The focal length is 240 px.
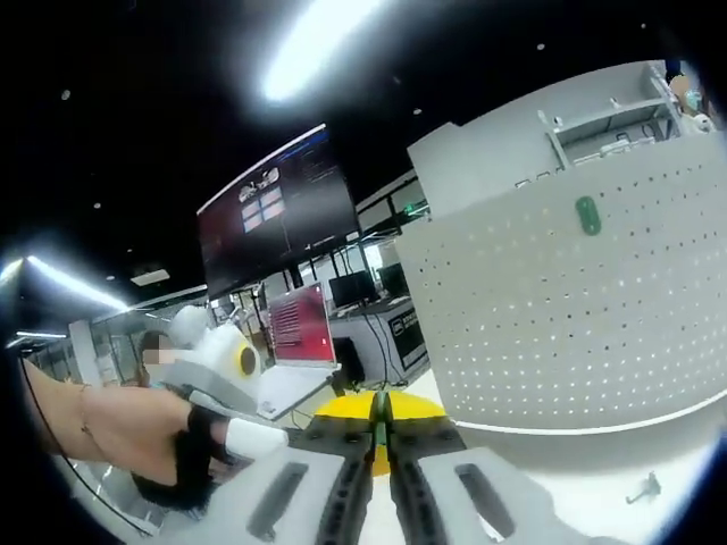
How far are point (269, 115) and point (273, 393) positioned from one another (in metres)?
2.386

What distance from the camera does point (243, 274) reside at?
2.144 ft

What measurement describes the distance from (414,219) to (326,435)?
156.09 inches

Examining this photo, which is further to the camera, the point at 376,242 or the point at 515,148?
the point at 376,242

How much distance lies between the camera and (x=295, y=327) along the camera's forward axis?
72.5 centimetres

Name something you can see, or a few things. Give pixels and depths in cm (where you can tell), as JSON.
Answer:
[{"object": "pegboard", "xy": [568, 329], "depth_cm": 22.5}, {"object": "mounted hook", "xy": [587, 215]}]

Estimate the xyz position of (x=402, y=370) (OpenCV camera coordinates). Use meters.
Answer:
(0.259, 0.953, 2.354)

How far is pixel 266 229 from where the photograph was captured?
0.618 meters

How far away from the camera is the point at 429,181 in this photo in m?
2.801

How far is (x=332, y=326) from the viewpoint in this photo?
275.9 cm

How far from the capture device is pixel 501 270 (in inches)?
11.05

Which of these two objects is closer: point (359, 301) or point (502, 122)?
point (502, 122)

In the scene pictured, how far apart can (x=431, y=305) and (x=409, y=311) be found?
219.9 cm

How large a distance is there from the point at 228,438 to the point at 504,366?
1.122ft

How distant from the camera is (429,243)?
351 millimetres

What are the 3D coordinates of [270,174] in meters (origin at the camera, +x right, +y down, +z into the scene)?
(-0.312, -0.306, 0.604)

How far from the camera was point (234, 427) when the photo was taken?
97 millimetres
